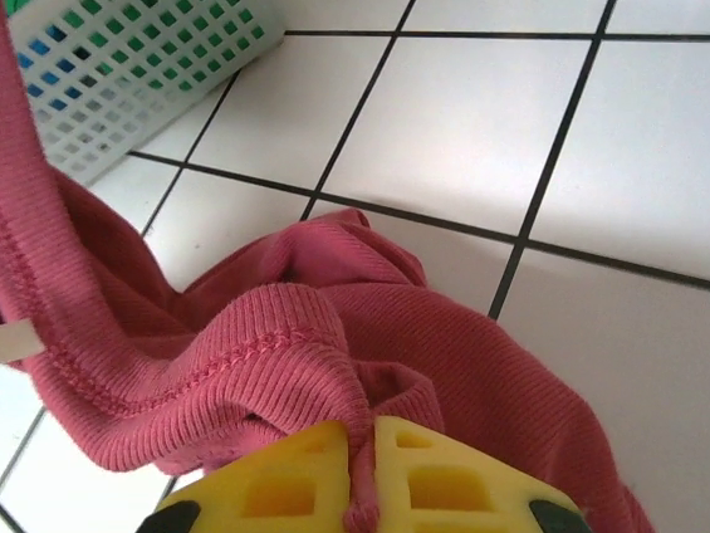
pixel x=420, y=63 farther than pixel x=611, y=367 by:
3.4 inches
pixel x=184, y=62 farther than pixel x=103, y=429 by:
5.8 inches
pixel x=630, y=363/pixel x=587, y=91 farther from lens:
pixel x=587, y=91
distance from camera to pixel x=140, y=474:
8.5 inches
